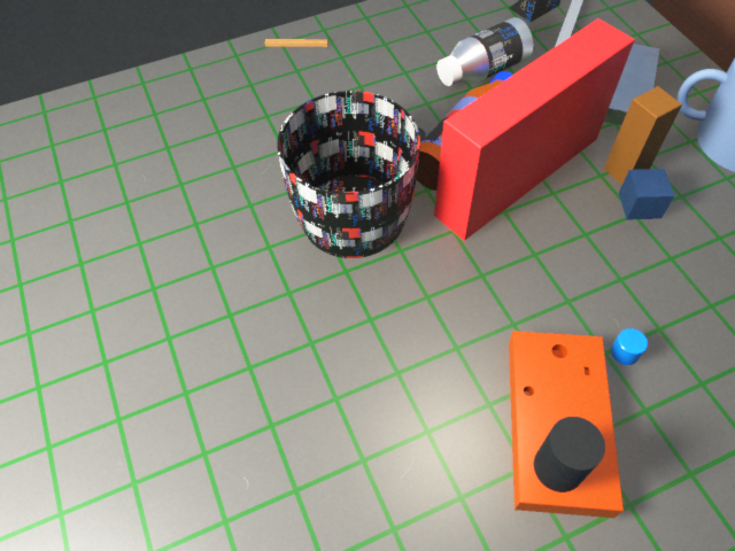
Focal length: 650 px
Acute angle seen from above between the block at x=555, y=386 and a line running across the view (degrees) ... 85°
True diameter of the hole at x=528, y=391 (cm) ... 0.9 cm
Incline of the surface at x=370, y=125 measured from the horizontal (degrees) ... 88°
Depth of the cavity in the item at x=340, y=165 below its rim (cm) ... 10.4 cm
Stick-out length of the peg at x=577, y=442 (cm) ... 5.7 cm
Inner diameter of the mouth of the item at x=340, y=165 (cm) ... 12.0 cm
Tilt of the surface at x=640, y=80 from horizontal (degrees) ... 0°
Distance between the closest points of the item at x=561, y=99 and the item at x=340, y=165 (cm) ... 1.9 cm
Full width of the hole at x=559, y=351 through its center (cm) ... 1.3 cm
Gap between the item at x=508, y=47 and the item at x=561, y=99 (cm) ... 8.9 cm
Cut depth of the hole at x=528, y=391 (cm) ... 1.1 cm
